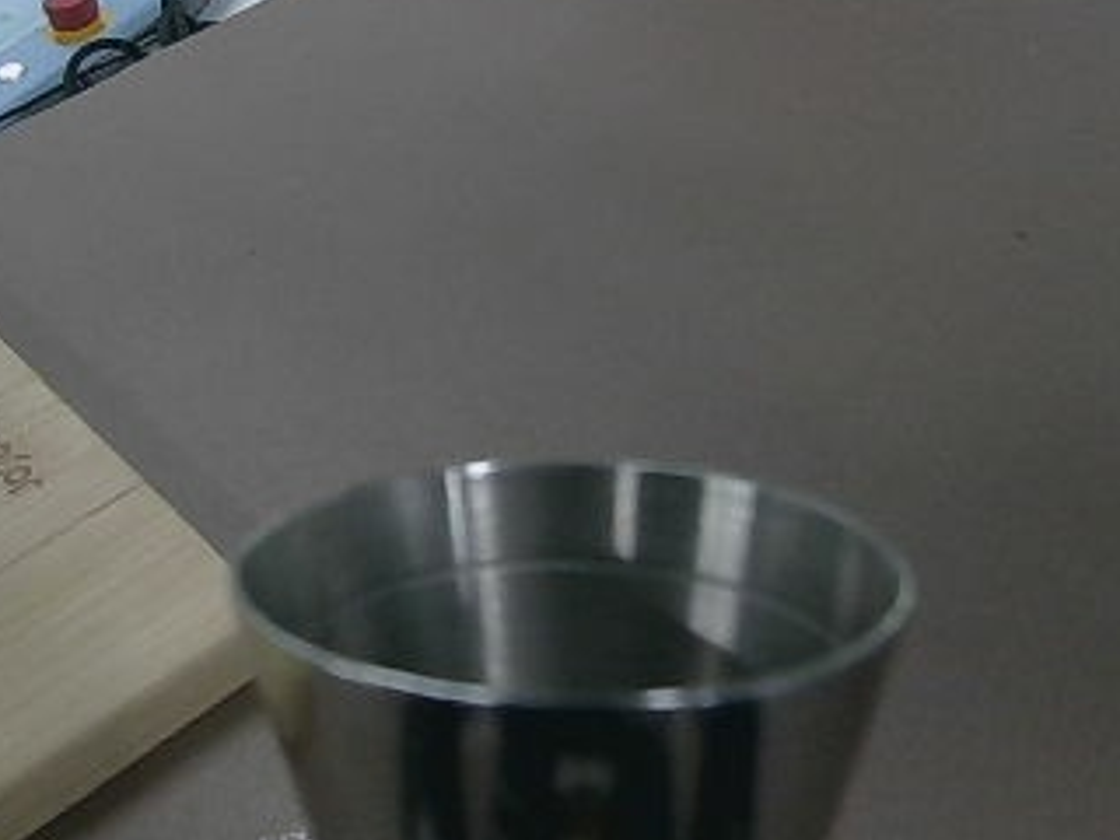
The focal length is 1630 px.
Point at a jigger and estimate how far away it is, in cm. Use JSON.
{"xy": [652, 649], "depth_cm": 18.8}
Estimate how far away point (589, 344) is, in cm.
46.4
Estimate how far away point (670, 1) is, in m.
0.62
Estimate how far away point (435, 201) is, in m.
0.54
